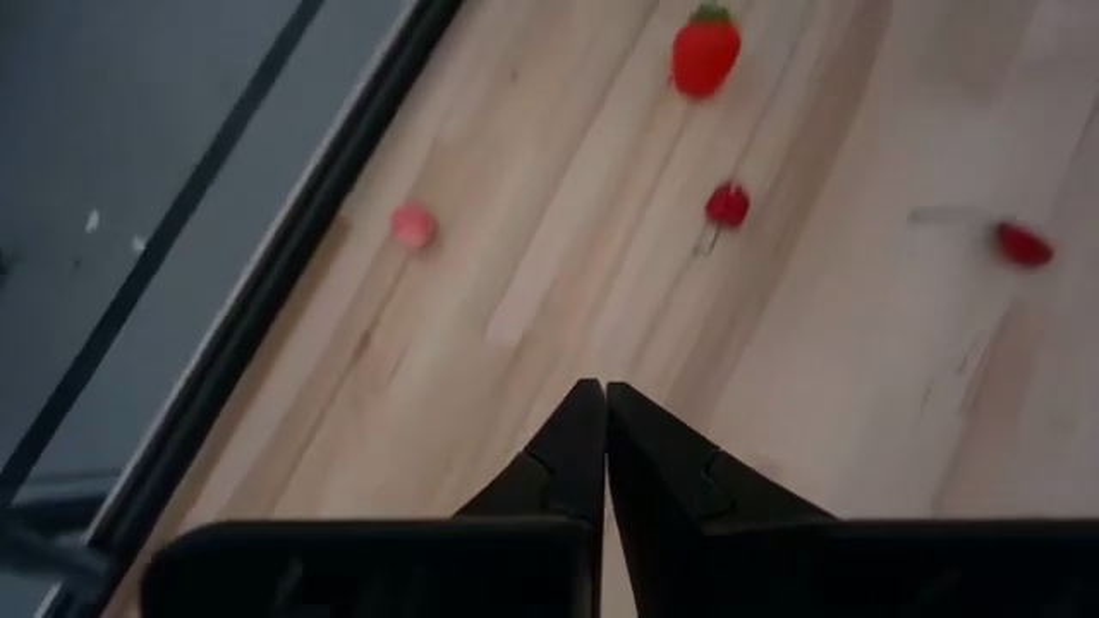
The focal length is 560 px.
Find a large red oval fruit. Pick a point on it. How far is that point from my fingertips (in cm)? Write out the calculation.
Where the fingertips would meet: at (605, 412), depth ≈ 11.0 cm
Large red oval fruit: at (708, 40), depth ≈ 32.8 cm
Forward = object depth - fingertip depth = 32.8 - 11.0 = 21.8 cm
Right of the fingertips ≈ 8.2 cm
Down from the fingertips ≈ -18.2 cm
Distance = √(forward² + right² + down²) = √(21.8² + 8.2² + (-18.2)²) = 29.6 cm
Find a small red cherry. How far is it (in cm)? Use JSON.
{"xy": [1024, 248], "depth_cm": 29.1}
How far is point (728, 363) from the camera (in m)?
0.313
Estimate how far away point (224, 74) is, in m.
1.556
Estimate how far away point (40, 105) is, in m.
1.631
